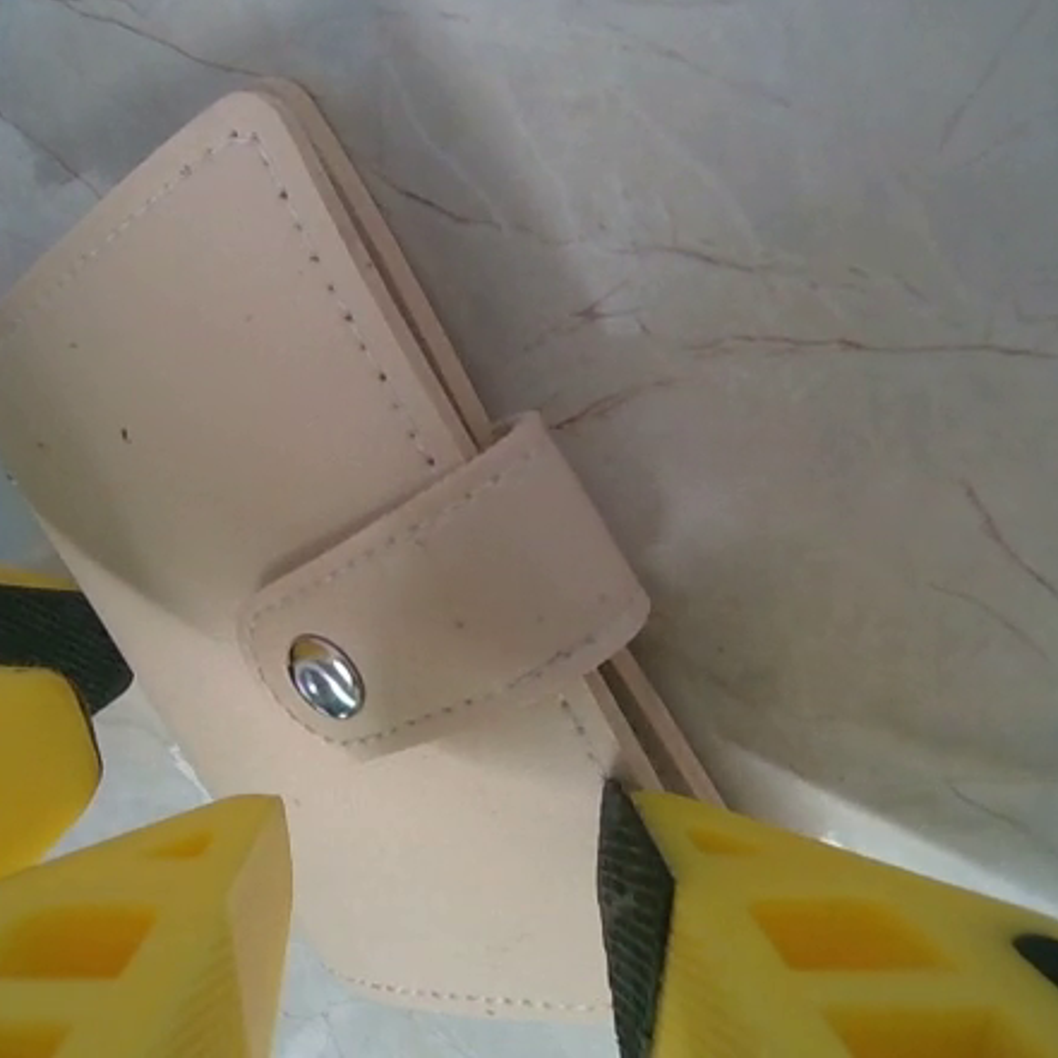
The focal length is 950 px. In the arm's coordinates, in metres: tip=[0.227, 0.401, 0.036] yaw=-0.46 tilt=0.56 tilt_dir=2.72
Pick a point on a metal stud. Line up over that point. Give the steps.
Metal stud: pixel (325, 675)
Going straight down, the gripper lands at: (496, 778)
Offset right in the picture ≈ -0.018 m
Offset up in the picture ≈ 0.010 m
Picture right, in the arm's axes = (cos(yaw), sin(yaw)) = (cos(-0.46), sin(-0.46)) = (0.896, -0.444)
Picture up, in the arm's axes = (-sin(yaw), cos(yaw)) = (0.444, 0.896)
Move = offset right * picture right + offset up * picture up = -0.018 * (0.896, -0.444) + 0.010 * (0.444, 0.896) = (-0.012, 0.017) m
Target = tip + move = (0.227, 0.401) + (-0.012, 0.017) = (0.215, 0.418) m
Length of the move = sqrt((-0.012)^2 + 0.017^2) = 0.021 m
Lined up already (within 0.02 m)? 0.021 >= 0.02, so no
